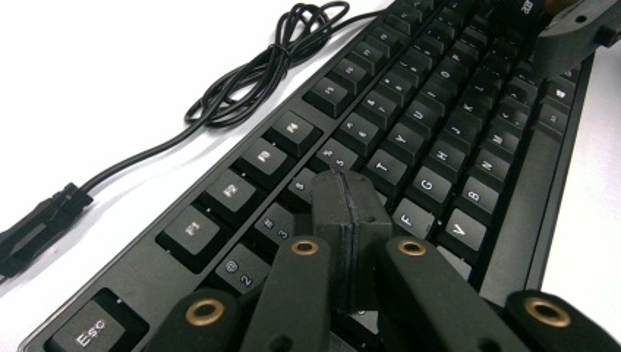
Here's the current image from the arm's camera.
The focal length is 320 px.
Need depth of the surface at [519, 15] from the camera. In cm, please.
21.8 cm
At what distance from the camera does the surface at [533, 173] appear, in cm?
14.4 cm
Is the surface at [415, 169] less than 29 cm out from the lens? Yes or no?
yes
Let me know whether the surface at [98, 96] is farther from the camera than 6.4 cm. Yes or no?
yes
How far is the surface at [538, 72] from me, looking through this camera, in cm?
11.8 cm
